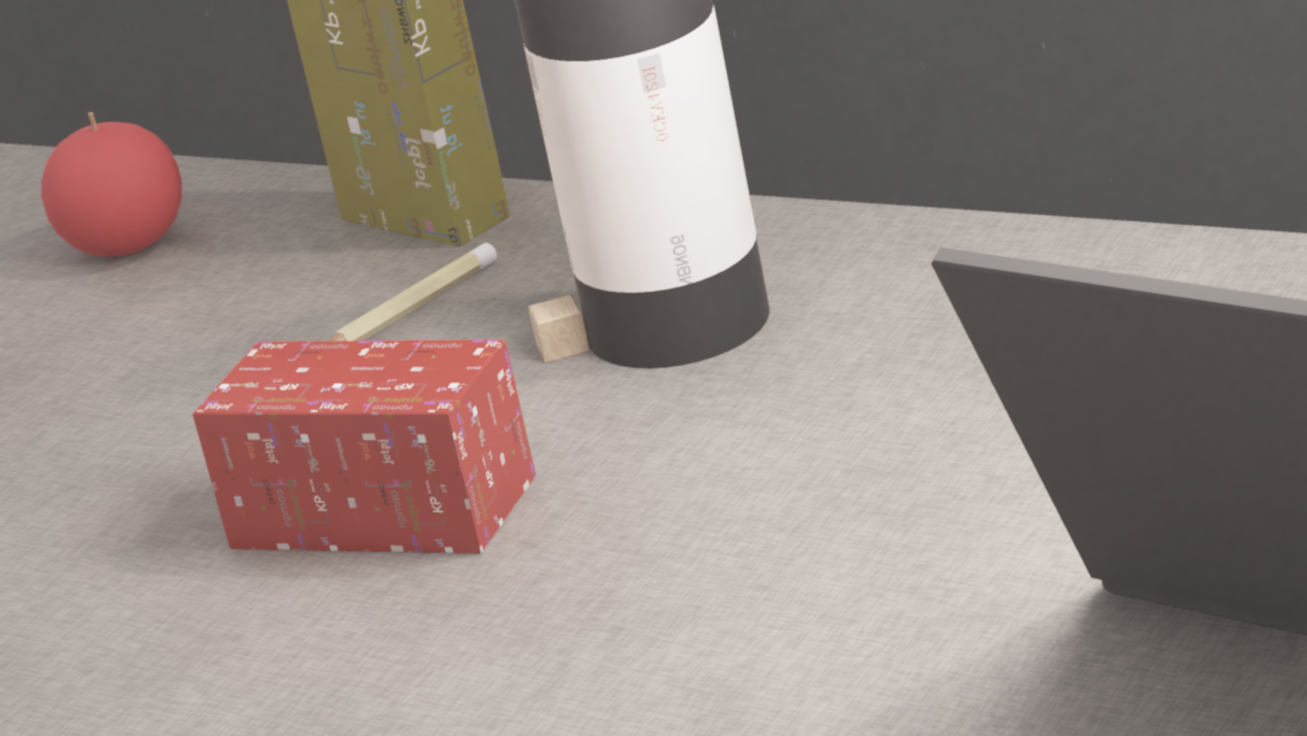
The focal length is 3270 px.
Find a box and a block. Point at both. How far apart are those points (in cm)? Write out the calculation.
Box: at (367, 445), depth ≈ 138.4 cm
Block: at (558, 328), depth ≈ 154.0 cm
Offset across the image ≈ 9.2 cm
Depth offset = 154.0 − 138.4 = 15.6 cm
Straight-line distance = √(offset across the image² + depth offset²) = √(9.2² + 15.6²) = 18.1 cm
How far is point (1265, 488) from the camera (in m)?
1.155
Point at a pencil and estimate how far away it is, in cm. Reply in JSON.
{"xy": [417, 294], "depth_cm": 162.4}
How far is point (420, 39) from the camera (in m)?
1.639
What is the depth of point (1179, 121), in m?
1.754
